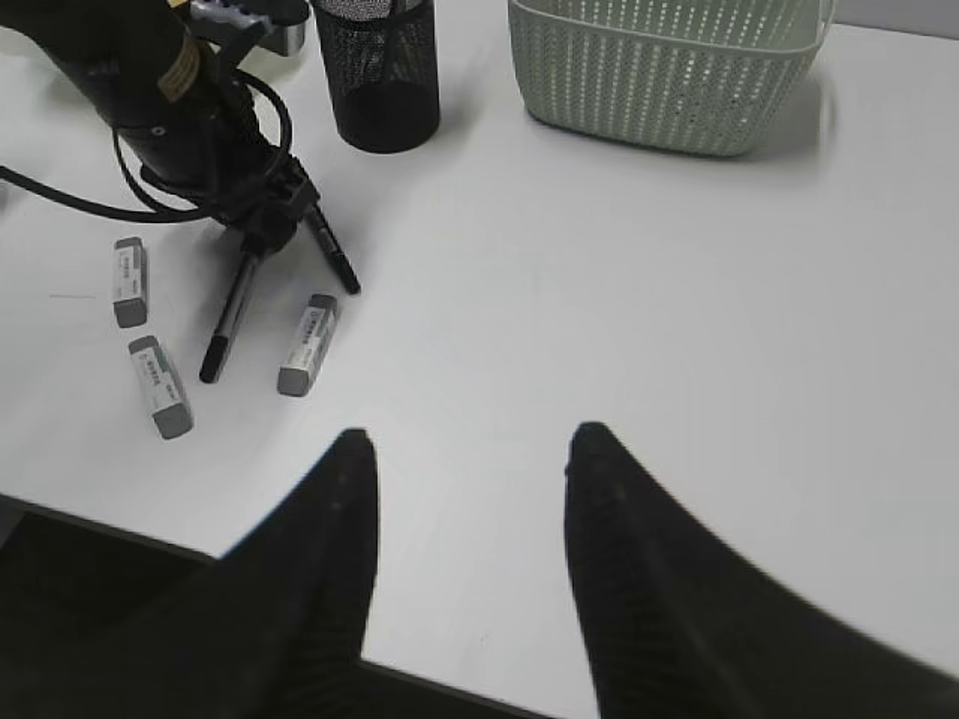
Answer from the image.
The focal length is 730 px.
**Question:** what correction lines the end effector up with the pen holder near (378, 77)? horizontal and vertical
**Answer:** left by 5.4 cm; up by 2.7 cm

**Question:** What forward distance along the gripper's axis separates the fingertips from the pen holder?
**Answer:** approx. 39.5 cm

